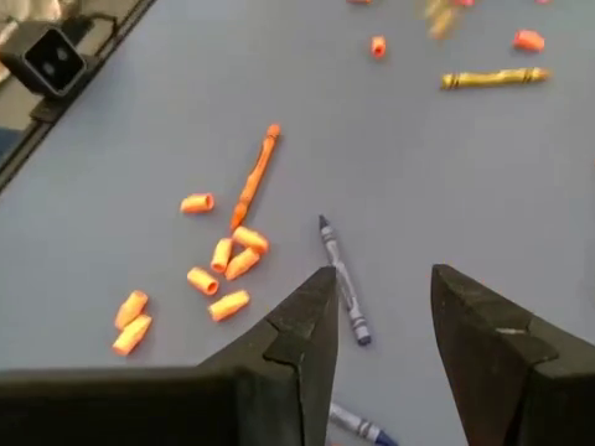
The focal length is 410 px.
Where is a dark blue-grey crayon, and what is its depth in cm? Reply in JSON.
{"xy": [347, 291], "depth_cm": 25.8}
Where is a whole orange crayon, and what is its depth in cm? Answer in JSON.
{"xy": [273, 131], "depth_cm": 31.9}
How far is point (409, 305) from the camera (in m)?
0.253
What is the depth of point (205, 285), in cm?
25.6
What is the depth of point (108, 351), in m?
0.249
